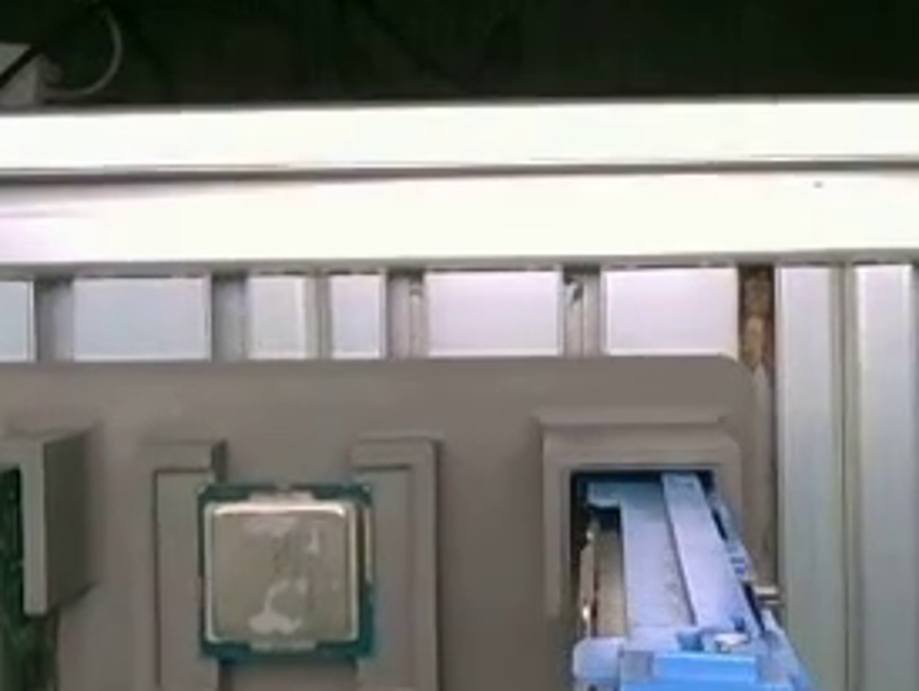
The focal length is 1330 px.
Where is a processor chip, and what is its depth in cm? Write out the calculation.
Position in the image: (286, 565)
Edge pixels: (285, 488), (285, 655)
Size in the image = 655 - 488 = 167 px
Actual size ~ 3.6 cm
Distance from the camera = focal length * actual size / size in the image = 1330 * 3.6 / 167 = 28.7 cm
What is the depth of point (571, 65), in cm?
113.1
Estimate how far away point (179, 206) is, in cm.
29.9
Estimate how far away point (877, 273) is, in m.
0.30
